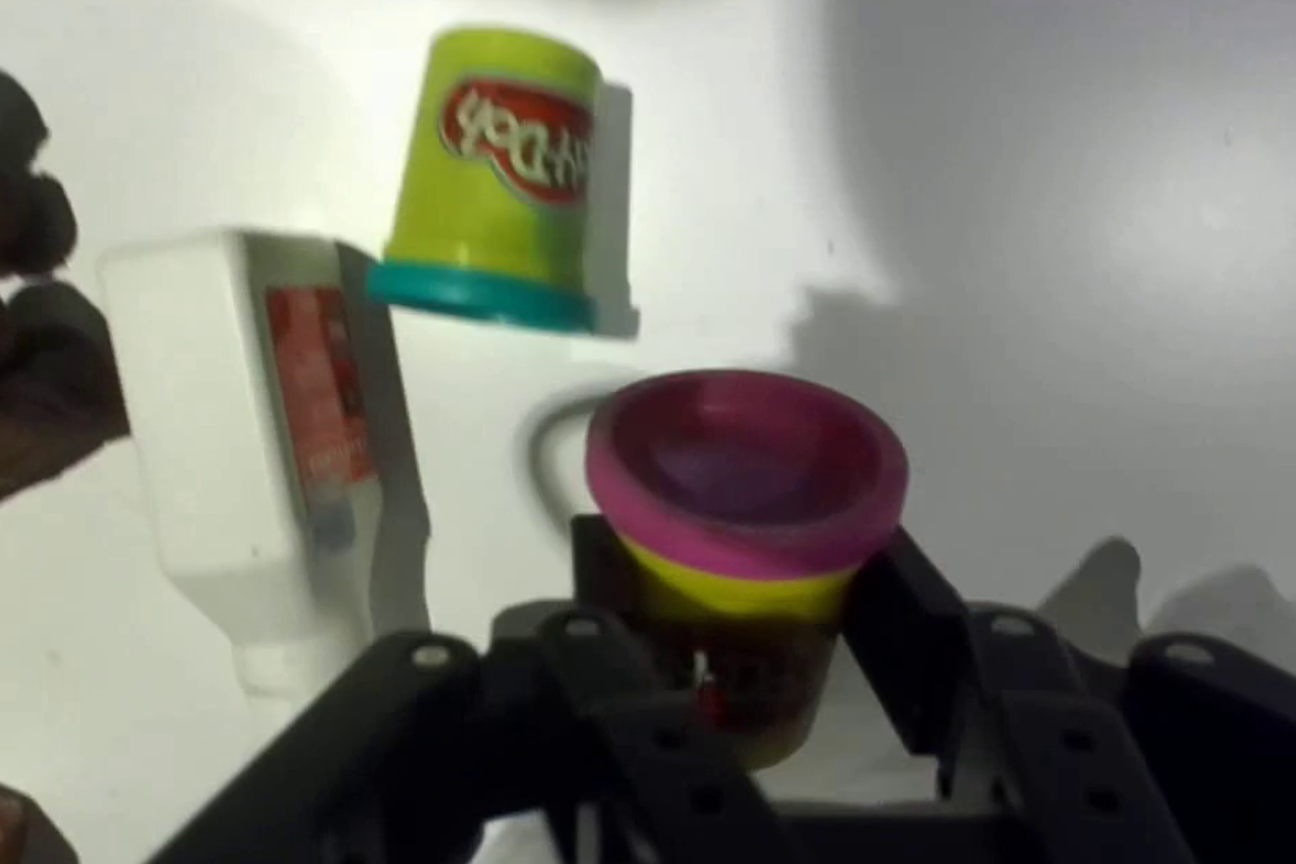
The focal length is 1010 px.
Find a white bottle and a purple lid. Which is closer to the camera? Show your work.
White bottle: pixel (227, 302), depth ≈ 19.9 cm
Purple lid: pixel (748, 472), depth ≈ 17.1 cm
Depths: 17.1 < 19.9
Closer to the camera: purple lid
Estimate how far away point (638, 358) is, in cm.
24.3
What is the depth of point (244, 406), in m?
0.202
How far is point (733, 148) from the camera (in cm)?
23.2
